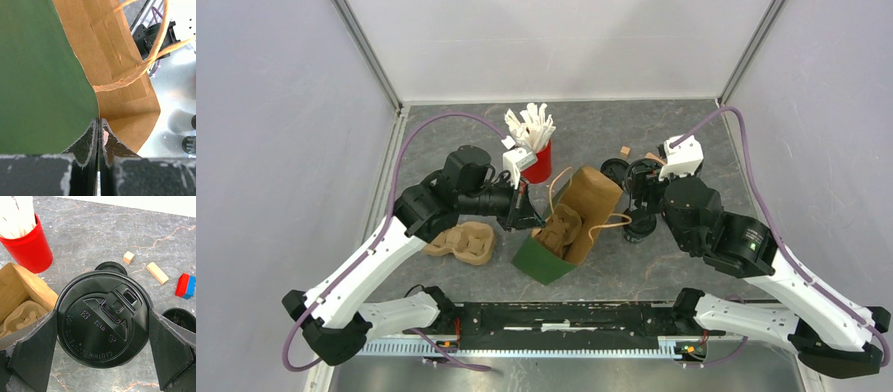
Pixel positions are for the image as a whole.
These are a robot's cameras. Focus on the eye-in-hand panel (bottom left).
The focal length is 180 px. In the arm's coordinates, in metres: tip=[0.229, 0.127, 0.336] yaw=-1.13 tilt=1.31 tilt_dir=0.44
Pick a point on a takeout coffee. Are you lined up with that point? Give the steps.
Takeout coffee: pixel (103, 318)
Spot straight below the gripper: (103, 314)
Error right in the picture ≈ -0.001 m
Error up in the picture ≈ -0.004 m
Picture right, in the arm's axes = (cos(yaw), sin(yaw)) = (cos(-1.13), sin(-1.13)) = (0.427, -0.904)
Picture up, in the arm's axes = (-sin(yaw), cos(yaw)) = (0.904, 0.427)
Move = error right · picture right + error up · picture up = -0.001 · (0.427, -0.904) + (-0.004) · (0.904, 0.427) = (-0.004, -0.001) m
Target = tip + move = (0.229, 0.127) + (-0.004, -0.001) = (0.225, 0.126) m
Distance to move = √((-0.004)² + (-0.001)²) = 0.004 m
Lined up (within 0.02 m)? 0.004 < 0.02, so yes
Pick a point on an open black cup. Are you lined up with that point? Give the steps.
Open black cup: pixel (182, 319)
Spot straight below the gripper: (103, 314)
Error right in the picture ≈ 0.182 m
Error up in the picture ≈ 0.067 m (measured in the arm's xy plane; from this camera angle, the point appears below the landing spot)
Picture right, in the arm's axes = (cos(yaw), sin(yaw)) = (cos(-1.13), sin(-1.13)) = (0.427, -0.904)
Picture up, in the arm's axes = (-sin(yaw), cos(yaw)) = (0.904, 0.427)
Move = error right · picture right + error up · picture up = 0.182 · (0.427, -0.904) + 0.067 · (0.904, 0.427) = (0.138, -0.136) m
Target = tip + move = (0.229, 0.127) + (0.138, -0.136) = (0.367, -0.009) m
Distance to move = √(0.138² + (-0.136)²) = 0.194 m
Lined up (within 0.02 m)? 0.194 ≥ 0.02, so no
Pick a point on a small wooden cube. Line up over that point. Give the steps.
Small wooden cube: pixel (128, 257)
Spot straight below the gripper: (103, 314)
Error right in the picture ≈ 0.078 m
Error up in the picture ≈ 0.280 m
Picture right, in the arm's axes = (cos(yaw), sin(yaw)) = (cos(-1.13), sin(-1.13)) = (0.427, -0.904)
Picture up, in the arm's axes = (-sin(yaw), cos(yaw)) = (0.904, 0.427)
Move = error right · picture right + error up · picture up = 0.078 · (0.427, -0.904) + 0.280 · (0.904, 0.427) = (0.286, 0.049) m
Target = tip + move = (0.229, 0.127) + (0.286, 0.049) = (0.515, 0.176) m
Distance to move = √(0.286² + 0.049²) = 0.290 m
Lined up to begin with (within 0.02 m)? 0.290 ≥ 0.02, so no
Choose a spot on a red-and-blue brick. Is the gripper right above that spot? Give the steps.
Red-and-blue brick: pixel (185, 286)
Spot straight below the gripper: (103, 314)
Error right in the picture ≈ 0.235 m
Error up in the picture ≈ 0.183 m
Picture right, in the arm's axes = (cos(yaw), sin(yaw)) = (cos(-1.13), sin(-1.13)) = (0.427, -0.904)
Picture up, in the arm's axes = (-sin(yaw), cos(yaw)) = (0.904, 0.427)
Move = error right · picture right + error up · picture up = 0.235 · (0.427, -0.904) + 0.183 · (0.904, 0.427) = (0.266, -0.134) m
Target = tip + move = (0.229, 0.127) + (0.266, -0.134) = (0.495, -0.007) m
Distance to move = √(0.266² + (-0.134)²) = 0.298 m
Lined up (within 0.02 m)? 0.298 ≥ 0.02, so no
